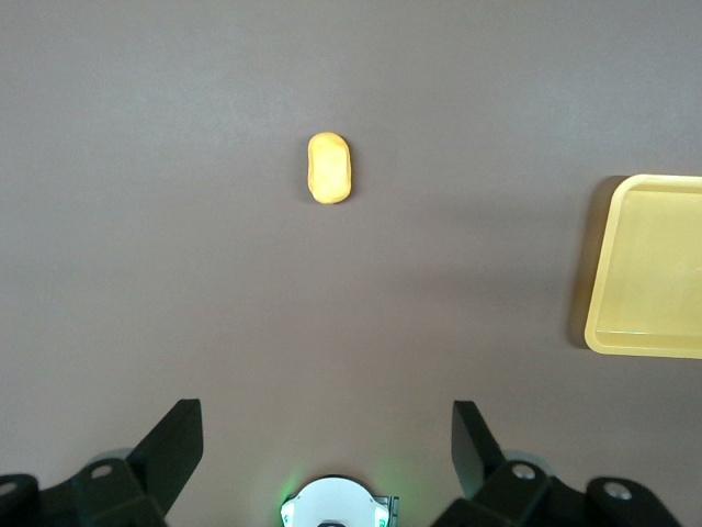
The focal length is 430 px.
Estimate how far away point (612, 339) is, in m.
0.63
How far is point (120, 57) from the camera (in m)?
0.56
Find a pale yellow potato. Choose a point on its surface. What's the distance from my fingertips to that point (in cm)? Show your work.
Where the fingertips would meet: pixel (327, 429), depth ≈ 16.4 cm
Pale yellow potato: pixel (327, 150), depth ≈ 53.5 cm
Forward = object depth - fingertip depth = 53.5 - 16.4 = 37.1 cm
Right of the fingertips ≈ -2.4 cm
Down from the fingertips ≈ -21.0 cm
Straight-line distance = √(forward² + right² + down²) = √(37.1² + (-2.4)² + (-21.0)²) = 42.7 cm
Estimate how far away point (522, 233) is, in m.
0.60
